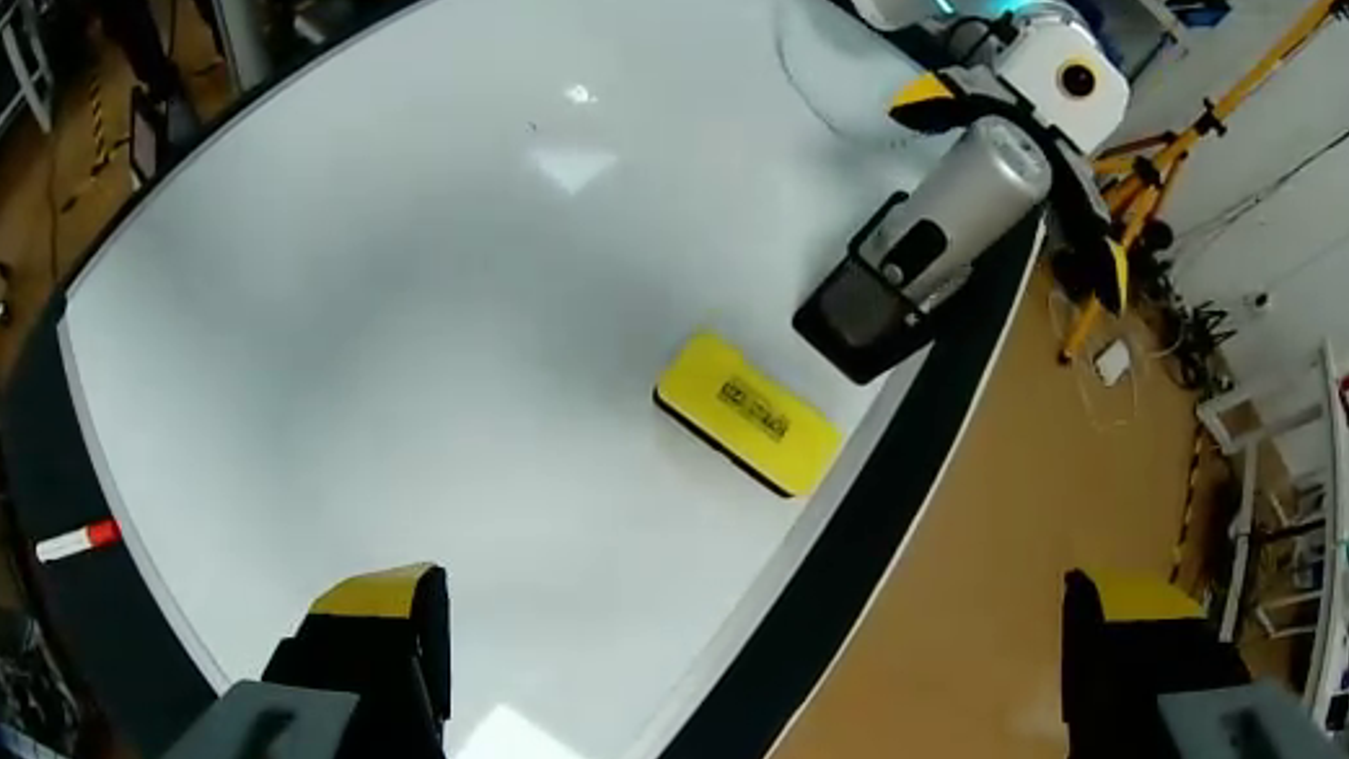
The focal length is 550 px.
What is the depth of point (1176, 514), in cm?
155.1
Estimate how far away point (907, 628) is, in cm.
110.8
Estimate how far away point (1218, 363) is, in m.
2.030
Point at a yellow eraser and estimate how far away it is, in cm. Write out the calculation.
Pixel: (775, 433)
Edge pixels: (675, 361), (824, 473)
Size in pixels = sqrt((824 - 675)**2 + (473 - 361)**2) = 186 px
Physical size ~ 11.0 cm
Depth = focal length * physical size / size in pixels = 550 * 11.0 / 186 = 32.5 cm
